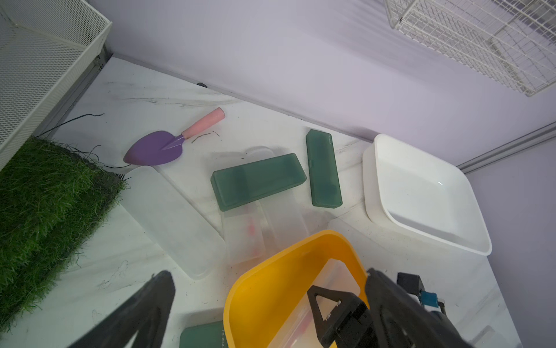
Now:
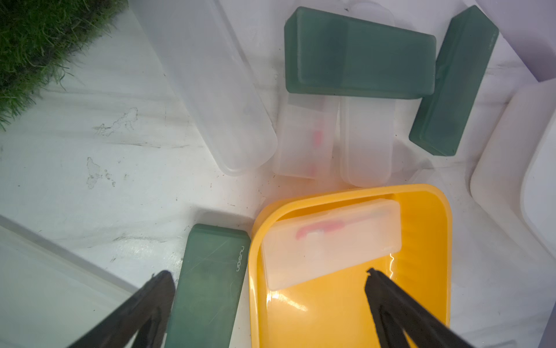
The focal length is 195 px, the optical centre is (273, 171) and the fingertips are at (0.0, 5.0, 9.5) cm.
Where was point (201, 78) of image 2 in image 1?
[167, 224]
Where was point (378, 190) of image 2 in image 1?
[295, 246]
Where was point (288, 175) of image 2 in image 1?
[239, 262]
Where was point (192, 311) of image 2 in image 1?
out of view
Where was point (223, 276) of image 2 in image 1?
out of view
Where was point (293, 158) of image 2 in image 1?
[239, 249]
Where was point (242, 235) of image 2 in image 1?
[218, 322]
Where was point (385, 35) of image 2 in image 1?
[266, 164]
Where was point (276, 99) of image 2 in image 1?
[219, 216]
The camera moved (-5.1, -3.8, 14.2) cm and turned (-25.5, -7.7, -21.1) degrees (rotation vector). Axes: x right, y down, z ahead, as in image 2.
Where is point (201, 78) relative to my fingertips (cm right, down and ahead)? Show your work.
Same point in image 1: (167, 224)
Lens distortion: small, but non-square pixels can throw off triangulation
Estimated depth ≈ 21.5 cm
Right of the camera ≈ -7.9 cm
Down from the camera ≈ -9.6 cm
Offset = (right, down, depth) - fingertips = (-7.9, -9.6, 21.5) - (0.0, 5.0, 9.5) = (-7.9, -14.6, 12.0) cm
Between the fingers? no
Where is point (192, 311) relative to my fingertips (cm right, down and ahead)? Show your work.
Same point in image 1: out of view, so can't triangulate
Estimated depth ≈ 20.6 cm
Right of the camera ≈ -8.6 cm
Down from the camera ≈ 13.8 cm
Offset = (right, down, depth) - fingertips = (-8.6, 13.8, 20.6) - (0.0, 5.0, 9.5) = (-8.6, 8.8, 11.1) cm
Between the fingers? no
